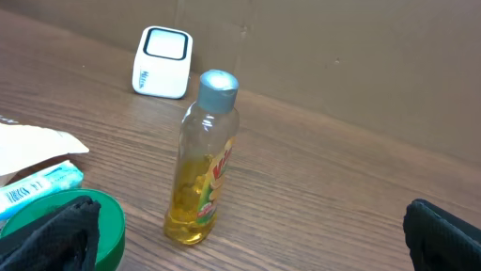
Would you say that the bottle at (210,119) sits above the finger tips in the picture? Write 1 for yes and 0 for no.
1
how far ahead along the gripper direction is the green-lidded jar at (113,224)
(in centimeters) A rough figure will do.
7 cm
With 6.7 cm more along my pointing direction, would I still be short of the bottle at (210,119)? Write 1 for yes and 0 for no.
1
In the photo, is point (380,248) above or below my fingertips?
below
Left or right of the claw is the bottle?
left
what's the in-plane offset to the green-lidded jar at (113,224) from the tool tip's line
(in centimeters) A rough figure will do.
left: 9 cm and down: 8 cm
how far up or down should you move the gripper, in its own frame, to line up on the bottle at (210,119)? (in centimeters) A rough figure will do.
down: 4 cm
